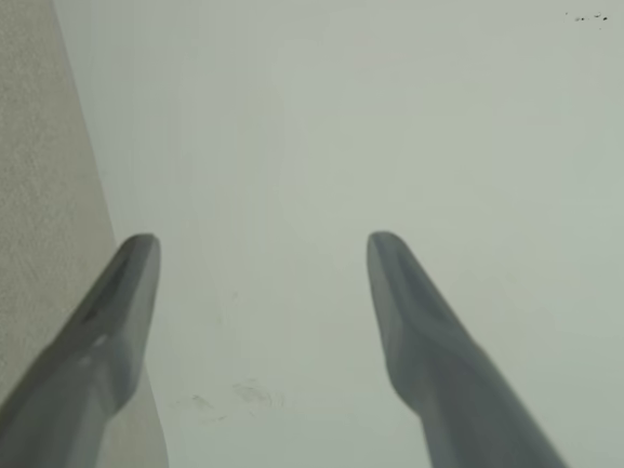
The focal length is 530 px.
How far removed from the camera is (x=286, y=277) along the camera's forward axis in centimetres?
78.1

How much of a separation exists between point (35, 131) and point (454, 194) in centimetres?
54.0

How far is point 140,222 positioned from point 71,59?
0.739 ft

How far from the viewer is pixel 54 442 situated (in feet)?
0.213

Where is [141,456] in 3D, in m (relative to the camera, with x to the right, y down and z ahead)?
(-0.167, 0.218, 0.517)

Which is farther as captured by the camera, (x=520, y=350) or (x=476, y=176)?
(x=520, y=350)

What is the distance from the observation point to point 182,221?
0.704m

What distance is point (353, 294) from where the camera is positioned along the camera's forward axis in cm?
81.3

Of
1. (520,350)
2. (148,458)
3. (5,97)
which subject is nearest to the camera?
(5,97)

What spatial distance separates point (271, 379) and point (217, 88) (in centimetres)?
53.4

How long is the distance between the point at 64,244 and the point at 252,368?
608 millimetres

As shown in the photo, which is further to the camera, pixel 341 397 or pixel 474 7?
pixel 341 397

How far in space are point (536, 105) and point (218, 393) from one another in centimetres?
68.0

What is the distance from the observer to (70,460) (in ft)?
0.215

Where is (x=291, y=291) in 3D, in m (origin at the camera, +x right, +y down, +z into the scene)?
(-0.032, 0.085, 0.799)

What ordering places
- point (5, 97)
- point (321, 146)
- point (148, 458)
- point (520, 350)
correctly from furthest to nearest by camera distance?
point (520, 350)
point (321, 146)
point (148, 458)
point (5, 97)

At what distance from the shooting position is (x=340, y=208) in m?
0.715

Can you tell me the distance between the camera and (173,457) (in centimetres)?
104.4

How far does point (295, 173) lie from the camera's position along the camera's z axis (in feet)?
2.210

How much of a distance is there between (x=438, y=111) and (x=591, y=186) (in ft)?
0.796

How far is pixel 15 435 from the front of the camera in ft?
0.210

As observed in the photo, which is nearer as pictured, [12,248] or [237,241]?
[12,248]

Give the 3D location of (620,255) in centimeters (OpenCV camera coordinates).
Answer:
(44.5, 3.1, 78.8)
